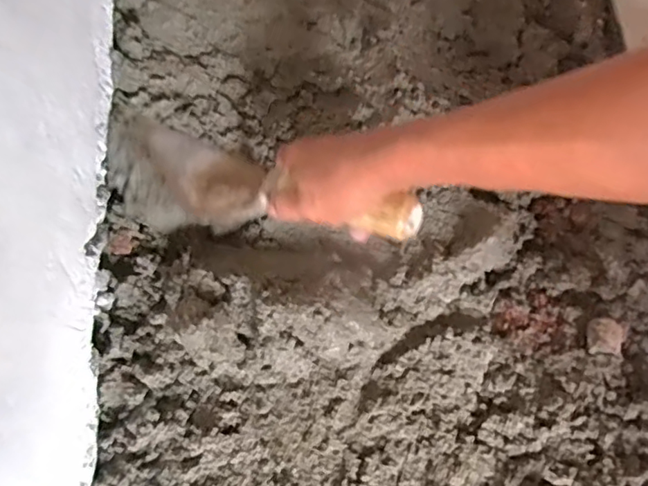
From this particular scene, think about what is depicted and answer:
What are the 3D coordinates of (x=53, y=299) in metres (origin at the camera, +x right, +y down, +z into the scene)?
(-0.195, 0.041, 0.396)

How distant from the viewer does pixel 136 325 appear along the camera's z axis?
0.496 m

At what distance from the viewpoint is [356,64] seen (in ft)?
1.826

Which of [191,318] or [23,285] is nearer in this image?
[23,285]

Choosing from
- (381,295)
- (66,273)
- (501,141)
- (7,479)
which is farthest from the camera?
(381,295)

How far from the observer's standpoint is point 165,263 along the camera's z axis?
0.520m

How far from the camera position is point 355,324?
1.459 ft

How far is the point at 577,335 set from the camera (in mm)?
486

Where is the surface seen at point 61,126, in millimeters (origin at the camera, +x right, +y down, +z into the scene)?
(-205, -91, 429)

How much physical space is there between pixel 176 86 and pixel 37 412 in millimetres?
330

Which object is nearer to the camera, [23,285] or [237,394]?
[23,285]

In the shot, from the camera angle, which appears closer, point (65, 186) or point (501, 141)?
point (501, 141)

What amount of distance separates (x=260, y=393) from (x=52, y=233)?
210 mm

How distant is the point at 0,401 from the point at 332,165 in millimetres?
249

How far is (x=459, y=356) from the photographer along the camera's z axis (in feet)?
1.554

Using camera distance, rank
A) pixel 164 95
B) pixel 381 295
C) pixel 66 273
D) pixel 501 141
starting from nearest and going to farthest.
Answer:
1. pixel 501 141
2. pixel 66 273
3. pixel 381 295
4. pixel 164 95

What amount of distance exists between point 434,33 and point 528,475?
0.437 metres

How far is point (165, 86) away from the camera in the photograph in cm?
54.7

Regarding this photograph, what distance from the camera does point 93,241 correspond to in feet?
1.561

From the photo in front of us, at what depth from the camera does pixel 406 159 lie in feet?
1.083

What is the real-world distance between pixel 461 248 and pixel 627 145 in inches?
8.84

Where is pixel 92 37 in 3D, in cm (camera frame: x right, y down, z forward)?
(-21.1, -18.8, 50.0)

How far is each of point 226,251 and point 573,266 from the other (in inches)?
12.24
